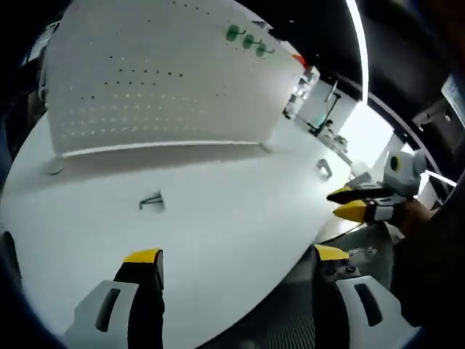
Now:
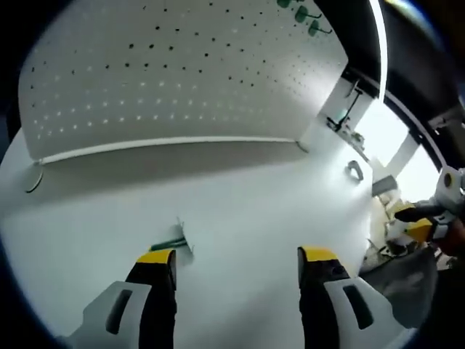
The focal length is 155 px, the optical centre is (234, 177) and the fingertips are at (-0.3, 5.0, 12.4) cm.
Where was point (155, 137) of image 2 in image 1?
[146, 142]
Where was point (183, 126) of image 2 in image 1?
[166, 133]
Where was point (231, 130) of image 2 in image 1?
[204, 136]
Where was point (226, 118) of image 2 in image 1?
[199, 127]
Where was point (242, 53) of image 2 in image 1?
[205, 76]
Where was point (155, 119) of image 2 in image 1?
[146, 129]
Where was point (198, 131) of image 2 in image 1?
[178, 137]
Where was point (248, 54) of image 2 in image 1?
[210, 76]
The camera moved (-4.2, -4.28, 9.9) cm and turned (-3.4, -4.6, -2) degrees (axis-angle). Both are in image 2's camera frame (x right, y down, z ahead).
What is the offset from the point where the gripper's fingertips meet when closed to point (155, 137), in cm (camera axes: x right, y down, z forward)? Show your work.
In image 1: (146, 142)
Lens distortion: too large to triangulate
Depth: about 21.8 cm
Right of the camera: about -12.8 cm
Down from the camera: about -6.4 cm
From the fingertips = (right, down, depth) - fingertips = (-12.8, -6.4, 21.8) - (-0.3, 5.0, 12.4) = (-12.5, -11.4, 9.4) cm
Between the fingers? no
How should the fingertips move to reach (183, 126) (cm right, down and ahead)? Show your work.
In image 1: (166, 133)
Lens distortion: small
Corrected for the turn = (166, 133) rotated by (3.4, 4.6, 2) degrees = (181, 122)
Disparity in y = 122 - 126 = -4 px, too small to triangulate
Depth: about 23.4 cm
Right of the camera: about -8.5 cm
Down from the camera: about -8.5 cm
From the fingertips = (right, down, depth) - fingertips = (-8.5, -8.5, 23.4) - (-0.3, 5.0, 12.4) = (-8.2, -13.5, 11.0) cm
Between the fingers? no
